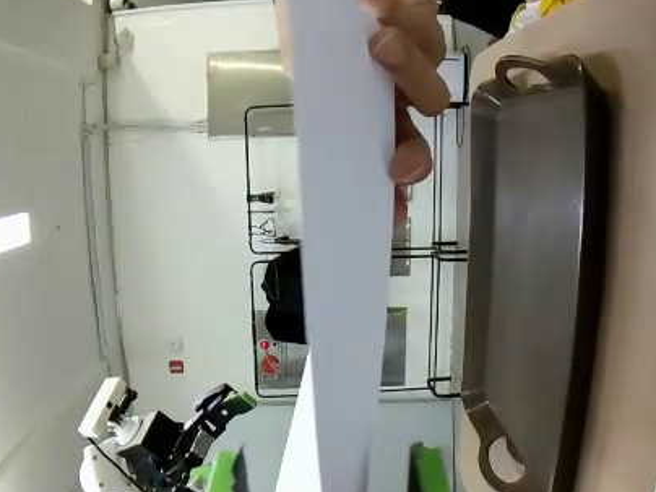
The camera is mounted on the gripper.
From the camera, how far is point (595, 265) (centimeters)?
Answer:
~39.1 cm
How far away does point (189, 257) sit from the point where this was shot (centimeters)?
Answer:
~428.1 cm
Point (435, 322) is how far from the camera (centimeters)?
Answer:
~439.7 cm
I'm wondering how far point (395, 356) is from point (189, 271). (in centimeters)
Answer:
~171.8 cm
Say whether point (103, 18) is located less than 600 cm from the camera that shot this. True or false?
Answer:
True
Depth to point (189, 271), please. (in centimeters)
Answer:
~430.1 cm
